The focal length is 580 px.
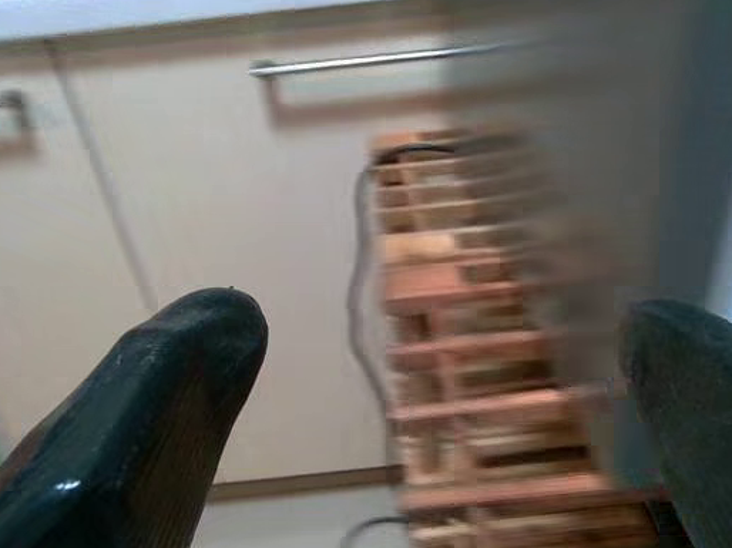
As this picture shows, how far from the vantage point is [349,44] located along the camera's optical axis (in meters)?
0.55

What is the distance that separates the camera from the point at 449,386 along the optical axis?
303 mm

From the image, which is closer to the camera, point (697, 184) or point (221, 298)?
point (221, 298)

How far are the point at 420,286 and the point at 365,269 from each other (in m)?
0.32

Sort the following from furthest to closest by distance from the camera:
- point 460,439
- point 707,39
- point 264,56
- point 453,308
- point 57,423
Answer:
point 264,56 → point 453,308 → point 460,439 → point 707,39 → point 57,423

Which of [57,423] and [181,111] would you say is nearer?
[57,423]

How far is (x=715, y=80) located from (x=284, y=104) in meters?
0.49

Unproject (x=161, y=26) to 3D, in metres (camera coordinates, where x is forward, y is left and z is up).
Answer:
(0.540, 0.191, 0.232)

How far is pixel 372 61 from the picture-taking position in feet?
1.79

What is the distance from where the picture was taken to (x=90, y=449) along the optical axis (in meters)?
0.06

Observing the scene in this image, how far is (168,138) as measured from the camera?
601mm

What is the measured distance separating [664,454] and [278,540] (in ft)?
3.06

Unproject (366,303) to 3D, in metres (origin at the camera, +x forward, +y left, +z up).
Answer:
(0.713, -0.002, -0.036)

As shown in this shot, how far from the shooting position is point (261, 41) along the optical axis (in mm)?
546

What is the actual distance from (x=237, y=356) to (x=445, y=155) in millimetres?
485

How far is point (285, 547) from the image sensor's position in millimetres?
903

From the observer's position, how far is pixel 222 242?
66.8 cm

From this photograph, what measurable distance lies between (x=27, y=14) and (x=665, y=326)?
2.026ft

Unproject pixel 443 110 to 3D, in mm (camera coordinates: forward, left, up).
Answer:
(580, -80, 167)

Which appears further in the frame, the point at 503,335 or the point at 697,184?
the point at 503,335

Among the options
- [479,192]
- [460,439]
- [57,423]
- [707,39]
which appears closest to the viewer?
[57,423]

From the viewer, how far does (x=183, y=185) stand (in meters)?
0.63

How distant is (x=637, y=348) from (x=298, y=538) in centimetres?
92.3
